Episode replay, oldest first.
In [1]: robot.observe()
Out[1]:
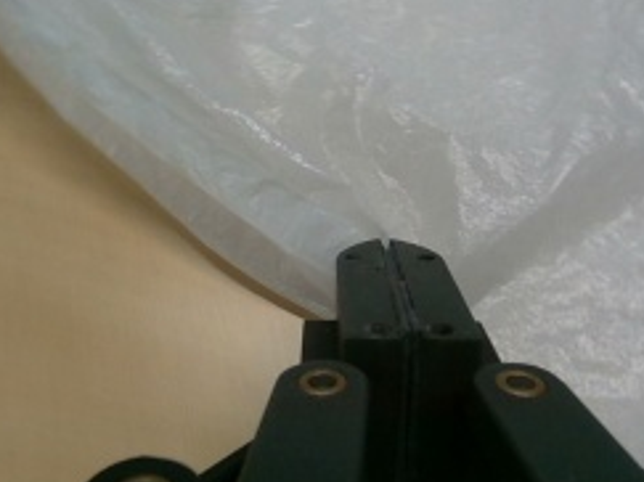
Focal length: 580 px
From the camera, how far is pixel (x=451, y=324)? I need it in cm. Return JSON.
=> {"estimate_cm": 8.0}
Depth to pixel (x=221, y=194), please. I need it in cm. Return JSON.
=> {"estimate_cm": 11.4}
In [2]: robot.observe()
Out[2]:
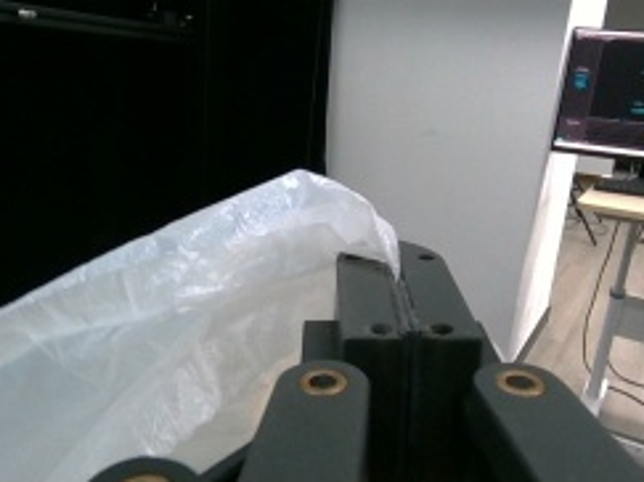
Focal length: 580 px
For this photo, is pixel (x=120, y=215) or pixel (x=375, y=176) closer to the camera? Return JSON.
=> {"estimate": "pixel (x=120, y=215)"}
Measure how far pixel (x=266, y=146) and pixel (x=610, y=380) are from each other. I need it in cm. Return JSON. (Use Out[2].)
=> {"estimate_cm": 145.9}
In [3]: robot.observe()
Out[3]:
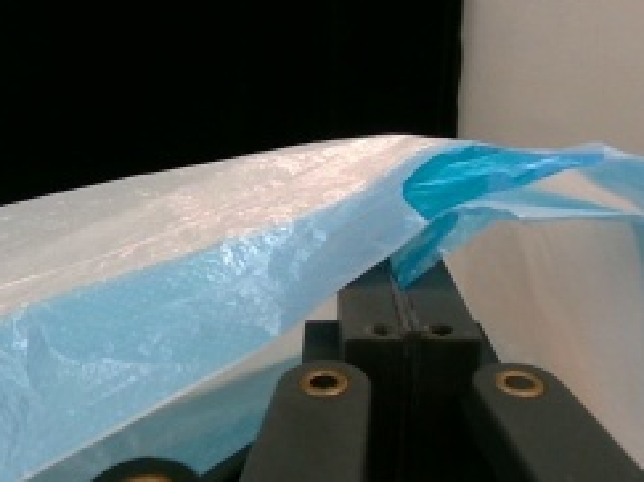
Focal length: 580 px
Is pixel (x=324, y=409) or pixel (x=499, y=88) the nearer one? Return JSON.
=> {"estimate": "pixel (x=324, y=409)"}
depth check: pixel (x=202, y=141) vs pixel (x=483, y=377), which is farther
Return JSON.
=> {"estimate": "pixel (x=202, y=141)"}
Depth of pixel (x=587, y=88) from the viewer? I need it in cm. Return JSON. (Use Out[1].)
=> {"estimate_cm": 14.5}
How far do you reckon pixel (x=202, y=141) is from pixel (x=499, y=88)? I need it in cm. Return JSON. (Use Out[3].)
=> {"estimate_cm": 93.8}
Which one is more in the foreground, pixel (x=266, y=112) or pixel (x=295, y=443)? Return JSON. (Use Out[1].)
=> {"estimate": "pixel (x=295, y=443)"}
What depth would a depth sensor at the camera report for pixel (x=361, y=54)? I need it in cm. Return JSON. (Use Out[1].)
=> {"estimate_cm": 15.3}
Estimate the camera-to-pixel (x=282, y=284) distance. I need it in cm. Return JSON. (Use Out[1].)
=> {"estimate_cm": 10.4}
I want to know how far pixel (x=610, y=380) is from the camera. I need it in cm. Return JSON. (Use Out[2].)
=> {"estimate_cm": 202.0}
